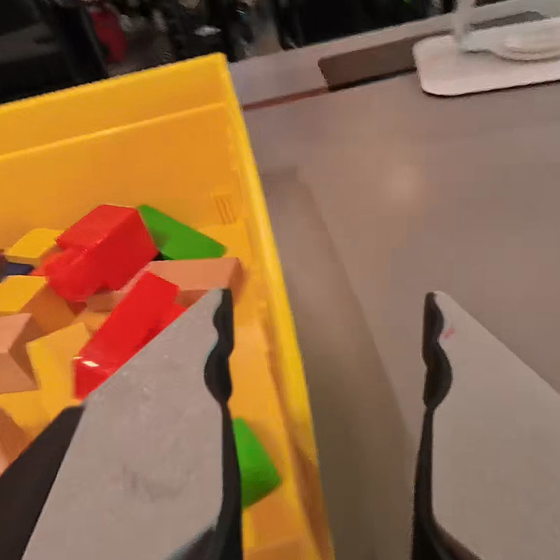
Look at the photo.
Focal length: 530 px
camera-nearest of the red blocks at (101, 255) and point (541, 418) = point (541, 418)
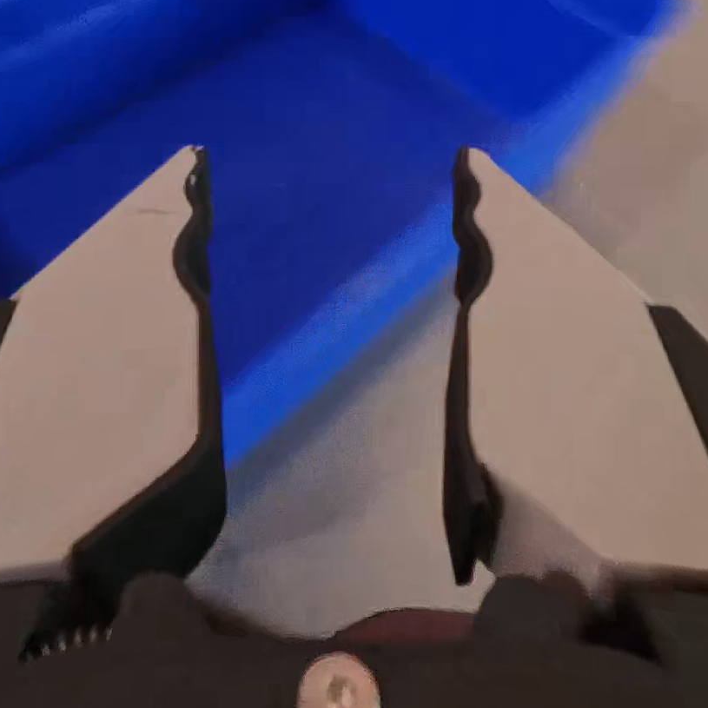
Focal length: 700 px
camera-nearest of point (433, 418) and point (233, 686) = point (233, 686)
